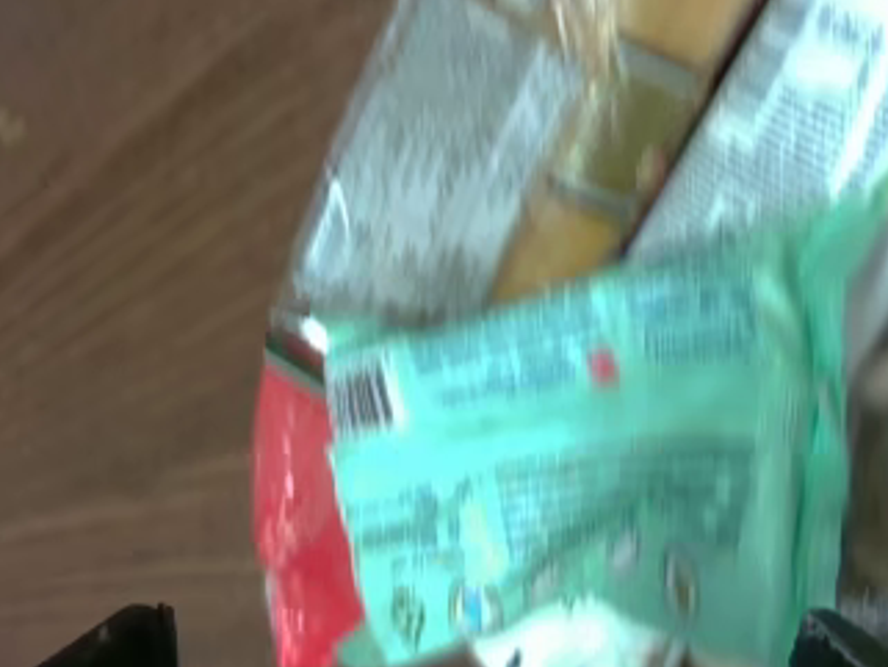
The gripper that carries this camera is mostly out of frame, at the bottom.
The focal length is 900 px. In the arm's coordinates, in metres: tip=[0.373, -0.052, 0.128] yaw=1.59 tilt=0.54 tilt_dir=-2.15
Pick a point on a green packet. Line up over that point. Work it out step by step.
Green packet: pixel (587, 452)
Spot straight below the gripper: (652, 488)
Gap right in the image ≈ -0.013 m
Gap up in the image ≈ 0.003 m
Image right, in the arm's axes = (cos(yaw), sin(yaw)) = (cos(1.59), sin(1.59)) = (-0.019, 1.000)
Image up, in the arm's axes = (-sin(yaw), cos(yaw)) = (-1.000, -0.019)
Move = gap right * image right + gap up * image up = -0.013 * (-0.019, 1.000) + 0.003 * (-1.000, -0.019) = (-0.003, -0.013) m
Target = tip + move = (0.373, -0.052) + (-0.003, -0.013) = (0.370, -0.065) m
Length of the move = sqrt((-0.003)^2 + (-0.013)^2) = 0.013 m
Lined up before the move (within 0.02 m)? 0.013 < 0.02, so yes
